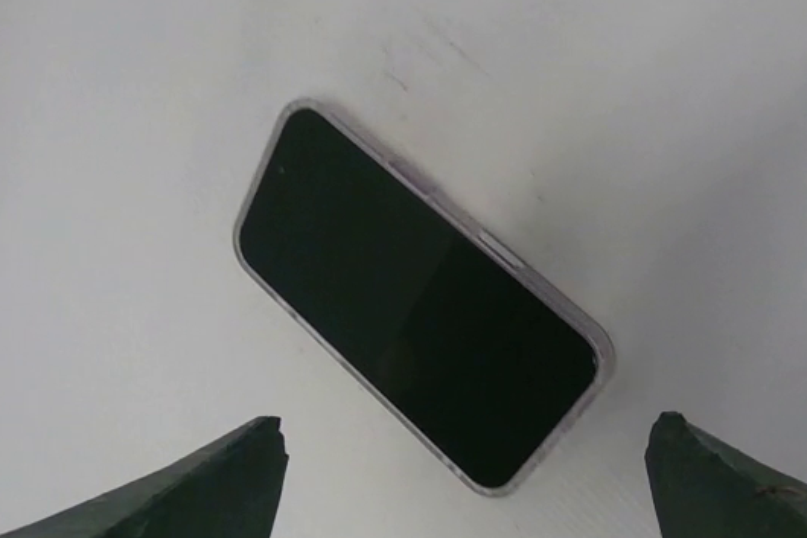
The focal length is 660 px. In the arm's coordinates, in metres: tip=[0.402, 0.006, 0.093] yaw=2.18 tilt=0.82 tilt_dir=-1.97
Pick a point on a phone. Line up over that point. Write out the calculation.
Phone: at (457, 334)
Spot straight below the gripper: (584, 359)
Gap right in the picture ≈ -0.047 m
Gap up in the picture ≈ 0.005 m
Picture right, in the arm's axes = (cos(yaw), sin(yaw)) = (cos(2.18), sin(2.18)) = (-0.572, 0.820)
Picture up, in the arm's axes = (-sin(yaw), cos(yaw)) = (-0.820, -0.572)
Move = gap right × picture right + gap up × picture up = -0.047 × (-0.572, 0.820) + 0.005 × (-0.820, -0.572) = (0.023, -0.041) m
Target = tip + move = (0.402, 0.006) + (0.023, -0.041) = (0.425, -0.035) m
Distance to move = √(0.023² + (-0.041)²) = 0.047 m
Lined up before the move (within 0.02 m)? 0.047 ≥ 0.02, so no
